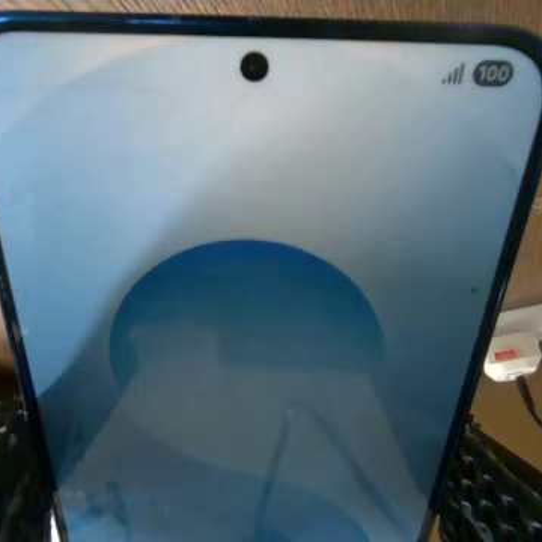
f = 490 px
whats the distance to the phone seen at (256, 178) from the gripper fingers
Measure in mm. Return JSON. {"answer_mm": 55}
